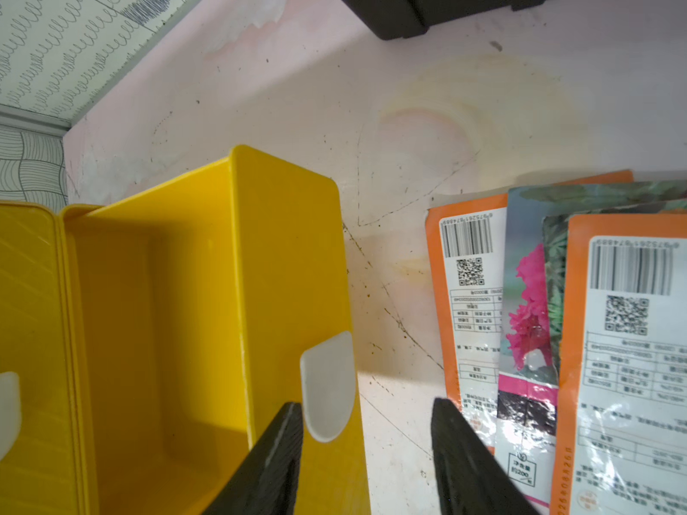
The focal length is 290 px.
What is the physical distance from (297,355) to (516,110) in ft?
0.59

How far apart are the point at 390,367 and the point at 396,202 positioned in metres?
0.12

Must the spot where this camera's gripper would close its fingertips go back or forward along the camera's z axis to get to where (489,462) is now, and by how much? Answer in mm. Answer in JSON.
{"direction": "back", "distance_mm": 30}

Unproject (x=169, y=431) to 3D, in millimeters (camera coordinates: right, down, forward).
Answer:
(-139, 131, 248)

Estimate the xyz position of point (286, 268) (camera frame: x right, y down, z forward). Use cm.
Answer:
(-2.3, 0.4, 11.9)

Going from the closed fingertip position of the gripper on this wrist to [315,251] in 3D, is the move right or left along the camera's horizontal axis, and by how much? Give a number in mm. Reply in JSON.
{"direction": "left", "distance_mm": 20}

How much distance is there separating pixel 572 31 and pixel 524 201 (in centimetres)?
9.1

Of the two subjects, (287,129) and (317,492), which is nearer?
(317,492)

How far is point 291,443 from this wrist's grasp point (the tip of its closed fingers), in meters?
0.03

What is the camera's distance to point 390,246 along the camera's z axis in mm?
221

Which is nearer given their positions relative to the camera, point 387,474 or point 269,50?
point 387,474

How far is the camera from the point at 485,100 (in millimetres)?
177

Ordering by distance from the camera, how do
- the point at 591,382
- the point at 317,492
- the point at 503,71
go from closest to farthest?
1. the point at 317,492
2. the point at 591,382
3. the point at 503,71

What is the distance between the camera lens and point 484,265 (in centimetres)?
17.7

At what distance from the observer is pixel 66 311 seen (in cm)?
16.4

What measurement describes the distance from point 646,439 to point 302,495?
165 mm

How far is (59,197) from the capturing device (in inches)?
25.86

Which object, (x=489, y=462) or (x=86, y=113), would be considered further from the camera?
(x=86, y=113)

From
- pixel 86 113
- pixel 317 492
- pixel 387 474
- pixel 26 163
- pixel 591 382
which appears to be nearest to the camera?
pixel 317 492

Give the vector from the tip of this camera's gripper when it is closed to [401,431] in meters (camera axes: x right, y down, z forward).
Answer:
(0.038, 0.076, 0.126)

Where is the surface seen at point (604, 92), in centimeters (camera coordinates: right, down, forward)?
(14.1, -8.3, 14.3)

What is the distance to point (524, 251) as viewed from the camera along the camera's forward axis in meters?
0.16

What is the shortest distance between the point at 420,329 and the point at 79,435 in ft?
0.67

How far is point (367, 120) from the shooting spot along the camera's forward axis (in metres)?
0.23

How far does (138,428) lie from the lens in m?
0.24

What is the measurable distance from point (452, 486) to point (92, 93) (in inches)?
30.59

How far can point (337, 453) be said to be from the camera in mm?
133
